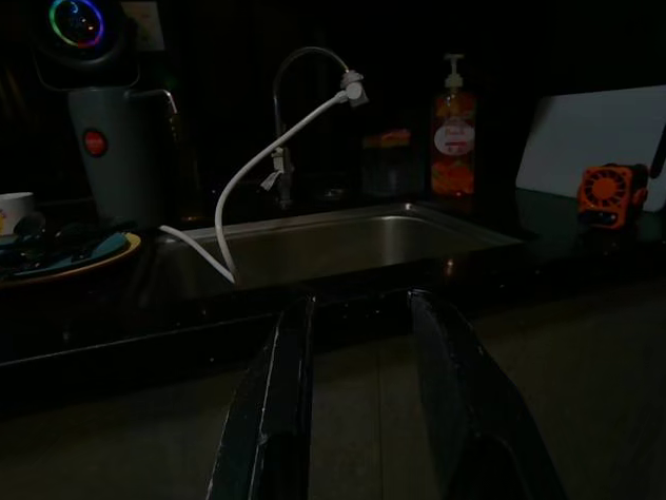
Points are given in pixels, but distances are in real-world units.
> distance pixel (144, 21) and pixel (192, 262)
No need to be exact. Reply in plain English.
Going straight from pixel (144, 21) to pixel (192, 262) covers 18 inches.
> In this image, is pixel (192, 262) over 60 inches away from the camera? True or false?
False
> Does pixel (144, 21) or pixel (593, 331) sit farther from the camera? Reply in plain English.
From the camera's viewpoint, the farther of pixel (144, 21) and pixel (593, 331) is pixel (144, 21).
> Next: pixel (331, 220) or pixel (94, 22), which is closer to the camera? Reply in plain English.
From the camera's viewpoint, the closer of pixel (331, 220) and pixel (94, 22) is pixel (94, 22).
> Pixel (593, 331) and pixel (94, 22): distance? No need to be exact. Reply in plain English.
The Euclidean distance from pixel (593, 331) to pixel (94, 22) measures 35 inches.
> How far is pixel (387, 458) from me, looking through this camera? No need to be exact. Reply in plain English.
Pixel (387, 458) sits 21 inches from the camera.
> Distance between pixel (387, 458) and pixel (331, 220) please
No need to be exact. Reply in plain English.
Pixel (331, 220) lies at a distance from pixel (387, 458) of about 19 inches.
